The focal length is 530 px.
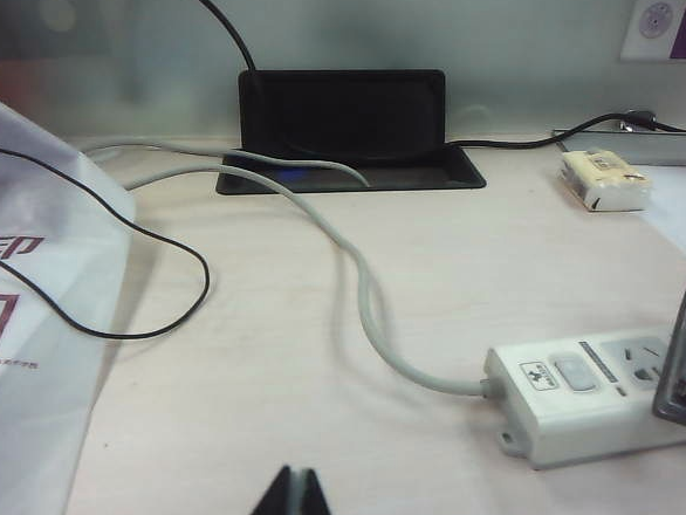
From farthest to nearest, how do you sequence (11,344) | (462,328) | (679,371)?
(462,328)
(11,344)
(679,371)

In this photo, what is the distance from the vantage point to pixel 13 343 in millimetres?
291

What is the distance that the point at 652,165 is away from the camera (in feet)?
1.863

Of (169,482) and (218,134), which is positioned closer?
(169,482)

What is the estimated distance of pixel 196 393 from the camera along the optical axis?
292 mm

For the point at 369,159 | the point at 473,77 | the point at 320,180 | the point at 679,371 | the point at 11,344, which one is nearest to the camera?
the point at 679,371

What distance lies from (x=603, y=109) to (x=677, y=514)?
0.529m

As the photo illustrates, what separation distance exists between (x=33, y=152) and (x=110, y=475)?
29.1 cm

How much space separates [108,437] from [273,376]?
3.47 inches

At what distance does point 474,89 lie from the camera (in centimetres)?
62.1

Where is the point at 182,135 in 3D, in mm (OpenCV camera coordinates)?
(-187, -142, 623)

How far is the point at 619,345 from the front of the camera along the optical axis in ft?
0.895

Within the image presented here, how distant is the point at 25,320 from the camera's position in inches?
12.07

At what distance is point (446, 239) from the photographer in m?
0.435

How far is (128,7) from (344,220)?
0.321 m

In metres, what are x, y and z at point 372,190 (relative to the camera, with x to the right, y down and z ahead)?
(0.029, -0.065, 0.516)

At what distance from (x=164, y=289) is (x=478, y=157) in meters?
0.370

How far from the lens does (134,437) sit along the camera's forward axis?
0.878ft

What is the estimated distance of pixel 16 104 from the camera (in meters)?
0.590

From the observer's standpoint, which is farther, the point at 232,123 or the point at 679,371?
the point at 232,123

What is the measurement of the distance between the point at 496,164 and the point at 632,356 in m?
0.337

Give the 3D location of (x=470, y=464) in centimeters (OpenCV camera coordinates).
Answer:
(6.1, 10.0, 25.5)

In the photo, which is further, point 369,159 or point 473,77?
point 473,77
